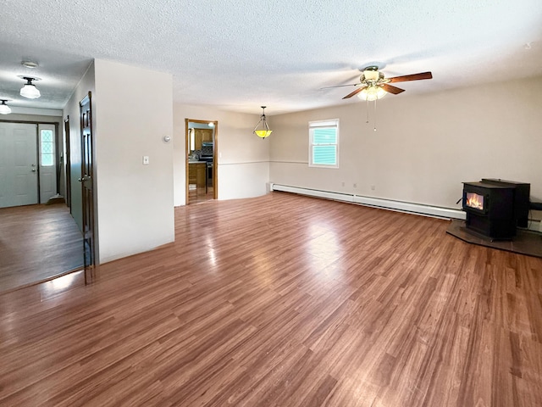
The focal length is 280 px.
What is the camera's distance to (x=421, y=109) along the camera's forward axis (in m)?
5.67

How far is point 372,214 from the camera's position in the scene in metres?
6.16

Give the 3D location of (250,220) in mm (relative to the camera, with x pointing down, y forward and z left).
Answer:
(338, 5641, 425)

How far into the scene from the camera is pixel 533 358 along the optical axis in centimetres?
187

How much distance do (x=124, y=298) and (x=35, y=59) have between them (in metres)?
3.17

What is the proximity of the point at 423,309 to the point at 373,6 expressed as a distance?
8.51ft

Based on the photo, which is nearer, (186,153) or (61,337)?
(61,337)

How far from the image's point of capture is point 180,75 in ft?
13.6

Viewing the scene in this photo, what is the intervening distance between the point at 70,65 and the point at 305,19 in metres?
3.19

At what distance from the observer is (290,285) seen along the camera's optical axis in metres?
2.90

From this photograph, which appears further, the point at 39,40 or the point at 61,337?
the point at 39,40

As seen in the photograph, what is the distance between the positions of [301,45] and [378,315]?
9.25ft

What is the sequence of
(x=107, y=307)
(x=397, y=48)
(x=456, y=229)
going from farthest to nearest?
(x=456, y=229) > (x=397, y=48) > (x=107, y=307)

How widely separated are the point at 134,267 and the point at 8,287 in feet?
3.84

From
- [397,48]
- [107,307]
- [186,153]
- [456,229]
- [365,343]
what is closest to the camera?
[365,343]

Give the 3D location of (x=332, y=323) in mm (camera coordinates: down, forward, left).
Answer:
(976, 2244, -500)

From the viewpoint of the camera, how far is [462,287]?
2.83 meters

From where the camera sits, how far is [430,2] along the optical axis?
2.19 m

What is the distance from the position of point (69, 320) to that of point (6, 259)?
217cm

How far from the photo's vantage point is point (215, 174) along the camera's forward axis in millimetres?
7805

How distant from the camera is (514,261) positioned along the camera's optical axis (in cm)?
350

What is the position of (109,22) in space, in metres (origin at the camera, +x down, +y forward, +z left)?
(-1.63, 2.48, 1.45)

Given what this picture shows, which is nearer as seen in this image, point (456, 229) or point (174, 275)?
point (174, 275)
